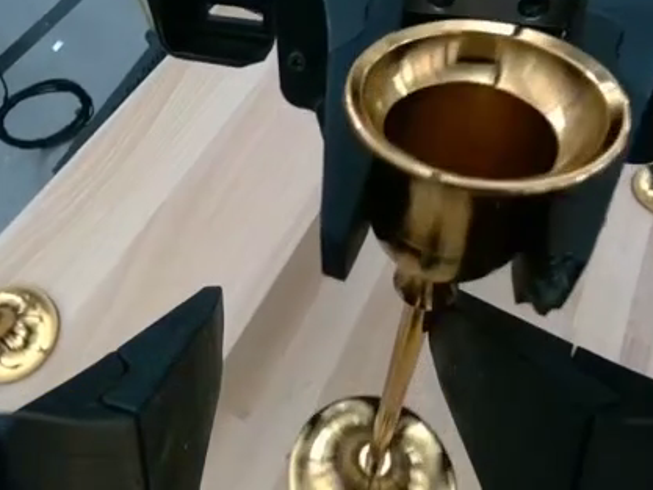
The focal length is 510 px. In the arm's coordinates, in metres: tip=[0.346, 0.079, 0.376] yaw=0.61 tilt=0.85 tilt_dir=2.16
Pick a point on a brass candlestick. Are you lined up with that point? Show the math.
Brass candlestick: at (13, 324)
Spot straight below the gripper: (283, 426)
Error right in the picture ≈ -0.178 m
Error up in the picture ≈ 0.061 m
Picture right, in the arm's axes = (cos(yaw), sin(yaw)) = (cos(0.61), sin(0.61)) = (0.820, 0.573)
Picture up, in the arm's axes = (-sin(yaw), cos(yaw)) = (-0.573, 0.820)
Move = error right * picture right + error up * picture up = -0.178 * (0.820, 0.573) + 0.061 * (-0.573, 0.820) = (-0.181, -0.052) m
Target = tip + move = (0.346, 0.079) + (-0.181, -0.052) = (0.165, 0.027) m
Distance to move = sqrt((-0.181)^2 + (-0.052)^2) = 0.188 m
Lined up (within 0.02 m)? 0.188 >= 0.02, so no
